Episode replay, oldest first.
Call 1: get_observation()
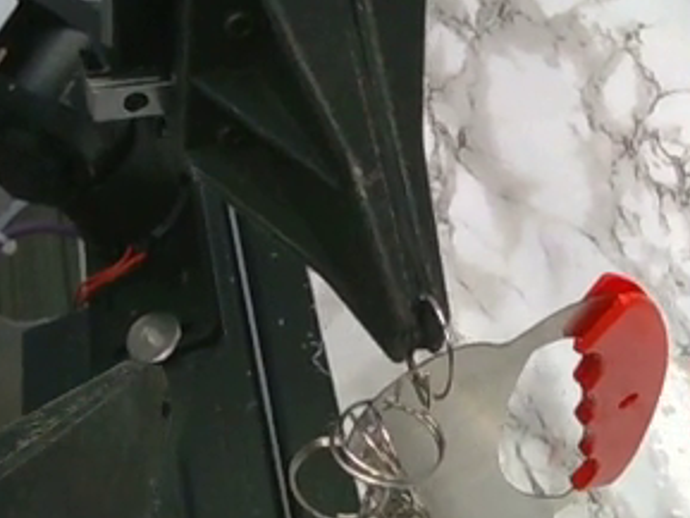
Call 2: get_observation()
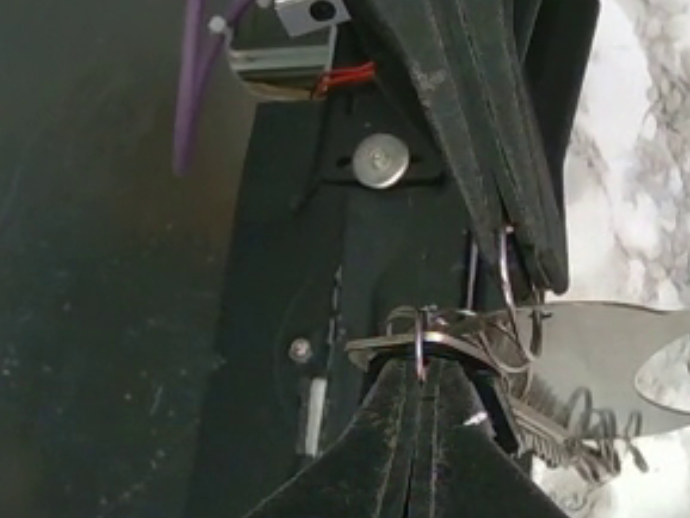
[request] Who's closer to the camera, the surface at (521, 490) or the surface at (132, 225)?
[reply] The surface at (521, 490).
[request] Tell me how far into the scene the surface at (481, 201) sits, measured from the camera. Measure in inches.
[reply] 5.9in.
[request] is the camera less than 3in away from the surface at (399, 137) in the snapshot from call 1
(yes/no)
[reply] No.
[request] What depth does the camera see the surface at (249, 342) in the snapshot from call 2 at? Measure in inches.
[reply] 18.4in.
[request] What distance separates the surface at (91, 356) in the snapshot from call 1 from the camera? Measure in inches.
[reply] 20.4in.
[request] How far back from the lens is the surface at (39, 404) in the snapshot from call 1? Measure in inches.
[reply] 20.2in.
